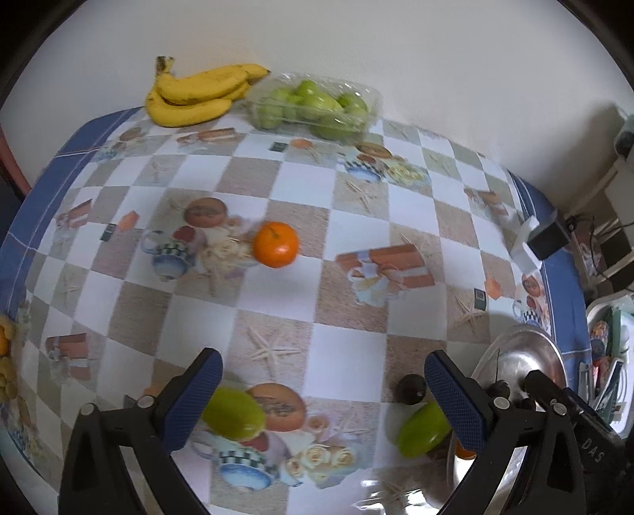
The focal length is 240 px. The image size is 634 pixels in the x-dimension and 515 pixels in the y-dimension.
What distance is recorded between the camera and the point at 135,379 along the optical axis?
0.157 meters

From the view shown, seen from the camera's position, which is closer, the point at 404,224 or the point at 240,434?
the point at 240,434

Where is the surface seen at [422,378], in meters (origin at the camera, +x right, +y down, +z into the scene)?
(0.084, 0.083, 0.179)

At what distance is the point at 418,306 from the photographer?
0.734 feet

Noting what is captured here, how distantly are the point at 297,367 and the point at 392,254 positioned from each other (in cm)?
14.5

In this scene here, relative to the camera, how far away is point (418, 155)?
1.065 ft

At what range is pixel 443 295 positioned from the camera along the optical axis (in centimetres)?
23.2

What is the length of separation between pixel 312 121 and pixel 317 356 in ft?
0.979

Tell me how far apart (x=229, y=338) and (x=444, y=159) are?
0.403 m

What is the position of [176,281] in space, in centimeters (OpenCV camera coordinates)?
(-13.6, 0.2, 20.1)

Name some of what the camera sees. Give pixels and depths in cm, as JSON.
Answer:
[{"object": "orange", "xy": [276, 244], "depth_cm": 19.4}, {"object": "green fruit", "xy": [234, 414], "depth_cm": 13.8}, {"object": "dark plum", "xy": [412, 388], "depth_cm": 17.3}]

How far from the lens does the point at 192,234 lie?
22.1 cm

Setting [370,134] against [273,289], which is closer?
[273,289]

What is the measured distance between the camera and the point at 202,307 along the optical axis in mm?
196

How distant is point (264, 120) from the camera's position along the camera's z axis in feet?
0.940

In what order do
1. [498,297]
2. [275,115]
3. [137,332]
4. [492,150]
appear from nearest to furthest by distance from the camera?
[137,332] < [498,297] < [275,115] < [492,150]

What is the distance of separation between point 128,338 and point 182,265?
91 mm

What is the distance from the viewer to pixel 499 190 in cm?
33.2
